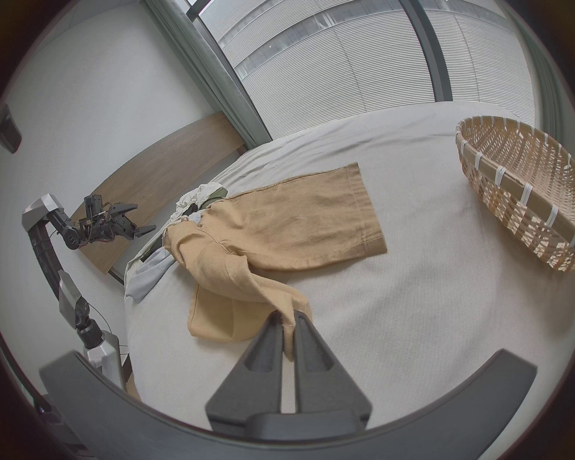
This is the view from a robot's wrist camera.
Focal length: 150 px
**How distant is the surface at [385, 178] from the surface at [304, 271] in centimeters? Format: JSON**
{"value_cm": 20.7}

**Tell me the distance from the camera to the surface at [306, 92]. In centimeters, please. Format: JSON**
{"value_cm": 92.8}

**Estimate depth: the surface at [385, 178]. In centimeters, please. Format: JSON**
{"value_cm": 23.0}

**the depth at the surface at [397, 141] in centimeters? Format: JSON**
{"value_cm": 30.7}

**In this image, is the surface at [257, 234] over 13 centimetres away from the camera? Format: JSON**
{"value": true}

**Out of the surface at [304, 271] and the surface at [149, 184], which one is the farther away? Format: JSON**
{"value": "surface at [149, 184]"}

